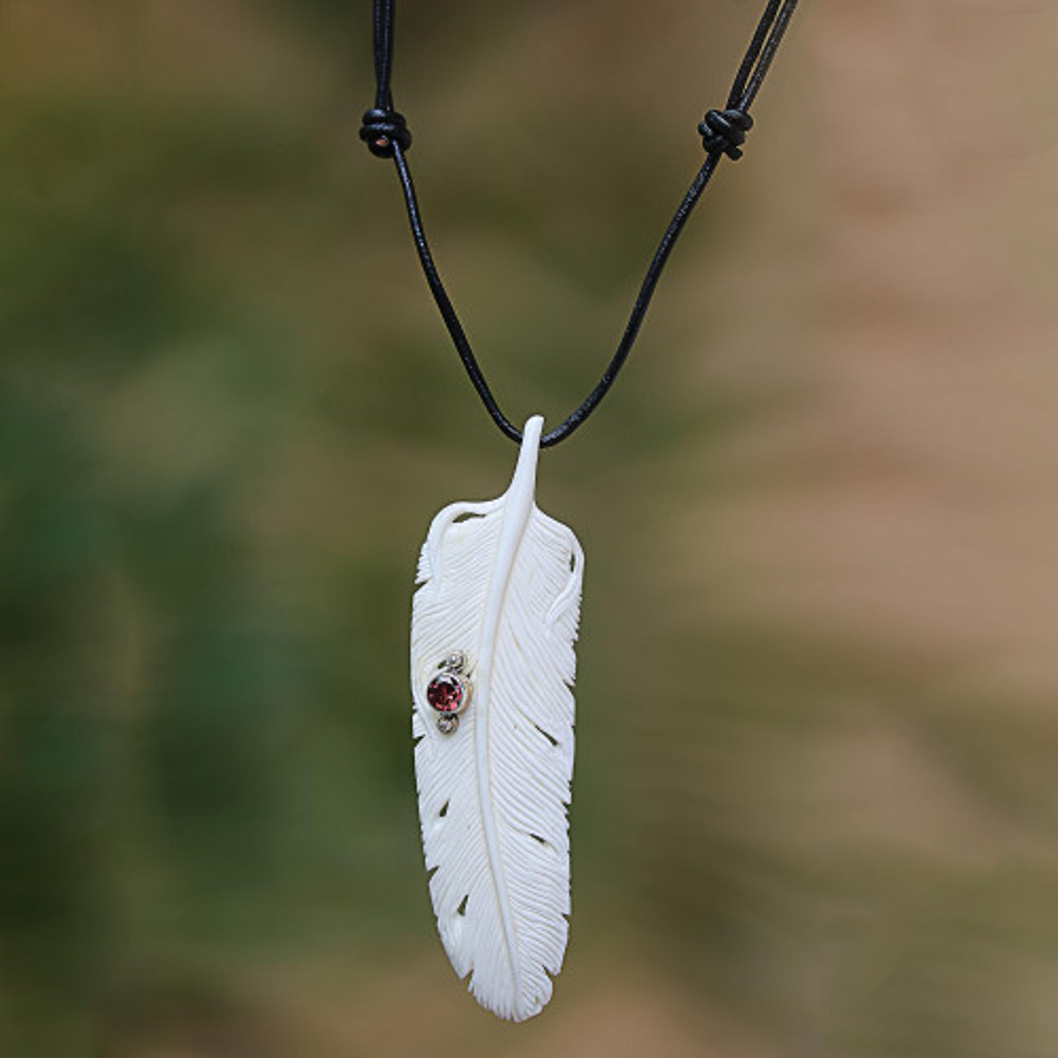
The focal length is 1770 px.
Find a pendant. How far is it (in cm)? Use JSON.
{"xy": [496, 735], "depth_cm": 22.1}
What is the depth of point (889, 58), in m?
0.272
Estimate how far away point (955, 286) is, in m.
0.267
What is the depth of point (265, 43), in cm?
29.3
